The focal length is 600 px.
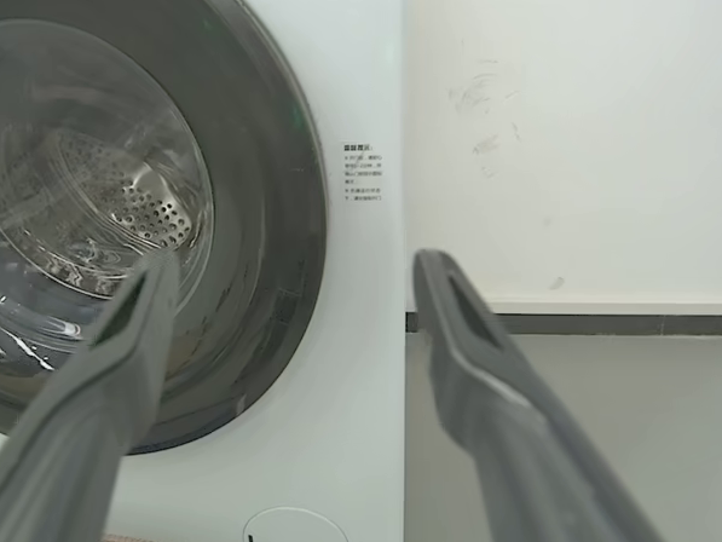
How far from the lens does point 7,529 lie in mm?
58

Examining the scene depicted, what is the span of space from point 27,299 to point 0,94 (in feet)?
0.685

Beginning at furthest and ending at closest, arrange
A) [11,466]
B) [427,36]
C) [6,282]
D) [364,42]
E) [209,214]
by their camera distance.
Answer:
1. [427,36]
2. [6,282]
3. [209,214]
4. [364,42]
5. [11,466]

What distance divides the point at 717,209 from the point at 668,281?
14.6 centimetres

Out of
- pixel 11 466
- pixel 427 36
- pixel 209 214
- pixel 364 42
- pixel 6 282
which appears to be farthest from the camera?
pixel 427 36

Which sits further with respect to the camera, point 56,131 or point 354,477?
point 354,477

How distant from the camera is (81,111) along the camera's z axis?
49.0 cm

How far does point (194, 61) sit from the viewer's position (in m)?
0.405

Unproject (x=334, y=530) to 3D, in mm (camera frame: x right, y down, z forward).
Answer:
(-30, 265, 631)

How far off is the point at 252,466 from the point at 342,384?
0.139 m

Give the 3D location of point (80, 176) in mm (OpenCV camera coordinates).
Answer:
(-261, -89, 525)

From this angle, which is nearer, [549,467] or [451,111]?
[549,467]

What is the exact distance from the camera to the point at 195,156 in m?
0.495

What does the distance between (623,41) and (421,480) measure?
2.405 feet

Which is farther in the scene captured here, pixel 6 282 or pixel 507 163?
pixel 507 163

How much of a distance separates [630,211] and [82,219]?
2.966 ft

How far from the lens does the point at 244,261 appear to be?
0.470 metres

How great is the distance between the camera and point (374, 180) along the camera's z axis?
467 mm

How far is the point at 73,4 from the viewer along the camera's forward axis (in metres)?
0.401

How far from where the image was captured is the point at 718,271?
112.7cm

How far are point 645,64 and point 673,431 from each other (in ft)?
1.838

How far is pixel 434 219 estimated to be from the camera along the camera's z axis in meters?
1.110

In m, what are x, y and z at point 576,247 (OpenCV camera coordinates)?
(0.375, -0.045, 1.115)
